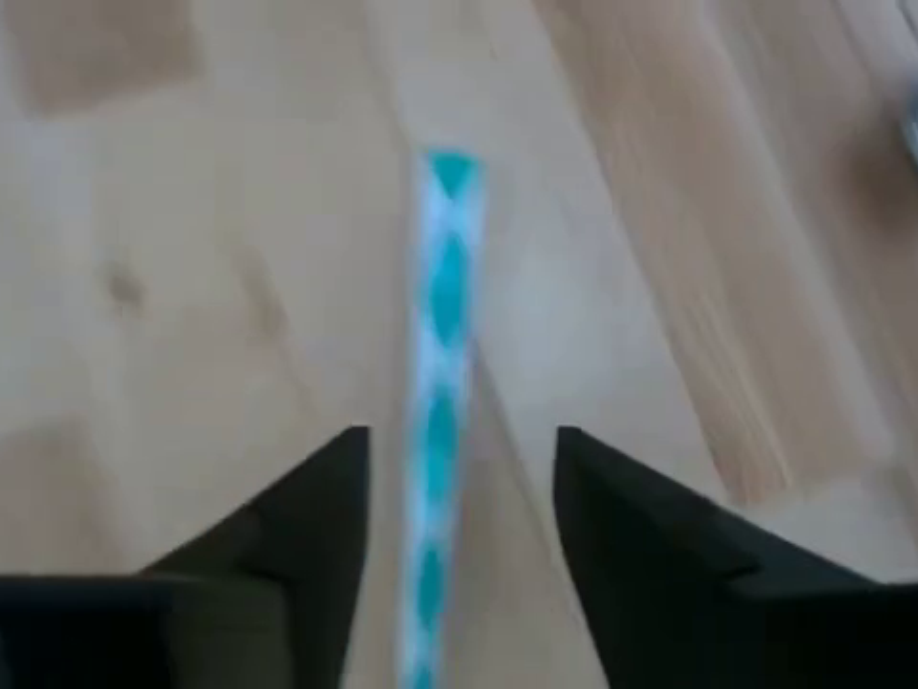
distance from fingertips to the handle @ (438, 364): 0.039 meters.
